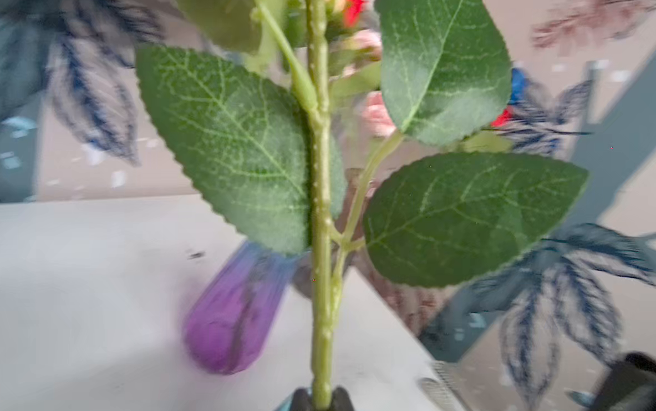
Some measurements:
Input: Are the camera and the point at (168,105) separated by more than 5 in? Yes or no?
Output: No.
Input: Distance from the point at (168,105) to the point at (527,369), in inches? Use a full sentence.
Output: Measured point to point, the point at (527,369) and the point at (168,105) are 31.0 in apart.
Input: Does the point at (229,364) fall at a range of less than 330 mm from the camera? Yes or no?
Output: No.
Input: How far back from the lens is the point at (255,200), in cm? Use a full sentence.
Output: The point at (255,200) is at a depth of 7.8 cm.
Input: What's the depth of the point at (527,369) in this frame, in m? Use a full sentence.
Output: The point at (527,369) appears at a camera distance of 0.691 m.
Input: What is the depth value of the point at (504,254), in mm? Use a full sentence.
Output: From the lens, the point at (504,254) is about 76 mm away.
